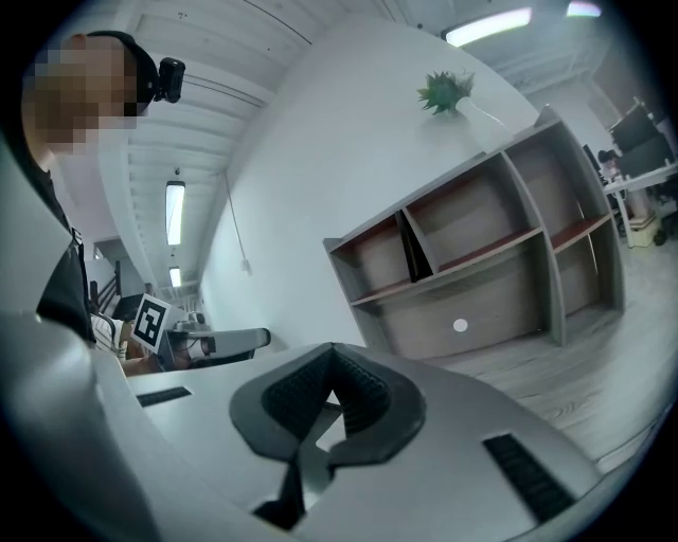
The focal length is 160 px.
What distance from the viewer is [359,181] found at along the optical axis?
24.45 inches

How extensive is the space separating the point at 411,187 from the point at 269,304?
3.957 feet

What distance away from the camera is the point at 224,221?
1.613 m

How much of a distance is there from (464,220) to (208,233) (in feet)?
10.064

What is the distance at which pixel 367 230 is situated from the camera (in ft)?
1.656

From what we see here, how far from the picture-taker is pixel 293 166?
83.3 centimetres

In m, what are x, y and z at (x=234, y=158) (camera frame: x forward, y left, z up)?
(1.340, 1.114, 1.185)

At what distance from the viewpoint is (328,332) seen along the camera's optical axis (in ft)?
2.819

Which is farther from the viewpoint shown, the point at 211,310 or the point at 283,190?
the point at 211,310

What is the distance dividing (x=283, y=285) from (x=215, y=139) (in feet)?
5.519

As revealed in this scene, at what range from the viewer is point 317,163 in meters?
0.733

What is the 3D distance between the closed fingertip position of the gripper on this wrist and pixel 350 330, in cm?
71.9

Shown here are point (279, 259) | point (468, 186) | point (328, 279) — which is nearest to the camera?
point (468, 186)

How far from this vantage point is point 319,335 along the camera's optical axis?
2.977 ft

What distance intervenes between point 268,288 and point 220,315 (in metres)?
2.032

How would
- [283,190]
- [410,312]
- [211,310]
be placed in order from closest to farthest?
[410,312] < [283,190] < [211,310]

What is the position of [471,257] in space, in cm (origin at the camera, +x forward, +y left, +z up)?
(35.2, -35.4, 2.8)

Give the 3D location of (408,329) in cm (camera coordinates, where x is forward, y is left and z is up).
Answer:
(58.6, -27.9, -24.5)

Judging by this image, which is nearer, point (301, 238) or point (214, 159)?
point (301, 238)

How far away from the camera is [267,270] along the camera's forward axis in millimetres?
1136

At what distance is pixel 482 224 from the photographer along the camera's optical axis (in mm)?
390

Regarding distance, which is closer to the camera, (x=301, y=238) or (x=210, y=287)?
(x=301, y=238)

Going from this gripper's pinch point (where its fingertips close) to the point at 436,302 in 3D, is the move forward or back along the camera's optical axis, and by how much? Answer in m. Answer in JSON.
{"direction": "forward", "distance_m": 0.404}

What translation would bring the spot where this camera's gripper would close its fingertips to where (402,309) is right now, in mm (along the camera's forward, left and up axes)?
(484, -255, -109)

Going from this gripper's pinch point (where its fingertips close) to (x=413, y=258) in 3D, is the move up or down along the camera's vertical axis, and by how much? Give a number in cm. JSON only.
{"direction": "up", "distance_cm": 7.9}

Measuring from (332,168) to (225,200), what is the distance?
1.582 meters

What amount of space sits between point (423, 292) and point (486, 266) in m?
0.232
